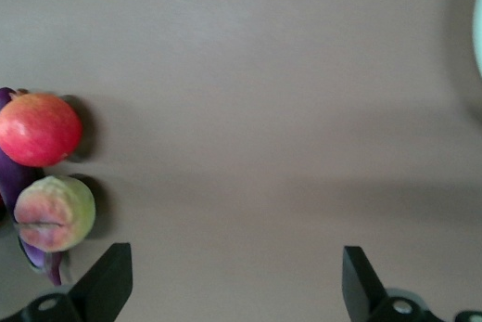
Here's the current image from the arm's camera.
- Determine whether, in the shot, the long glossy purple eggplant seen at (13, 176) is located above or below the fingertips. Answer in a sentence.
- In the shot, the long glossy purple eggplant seen at (13, 176) is above the fingertips.
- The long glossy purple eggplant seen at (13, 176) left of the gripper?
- yes
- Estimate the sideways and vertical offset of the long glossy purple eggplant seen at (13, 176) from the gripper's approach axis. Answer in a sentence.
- Aligning the claw with the long glossy purple eggplant seen at (13, 176) in the gripper's frame takes 26.5 cm to the left and 2.7 cm down.
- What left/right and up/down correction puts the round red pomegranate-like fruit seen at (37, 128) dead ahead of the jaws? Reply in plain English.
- Needs 21.5 cm to the left and 3.1 cm up to point at the round red pomegranate-like fruit seen at (37, 128).
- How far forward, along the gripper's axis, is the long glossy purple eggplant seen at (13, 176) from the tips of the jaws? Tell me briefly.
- Around 23.2 cm to go.
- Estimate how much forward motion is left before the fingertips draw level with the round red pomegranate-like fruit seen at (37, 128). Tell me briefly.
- Still 20.1 cm.
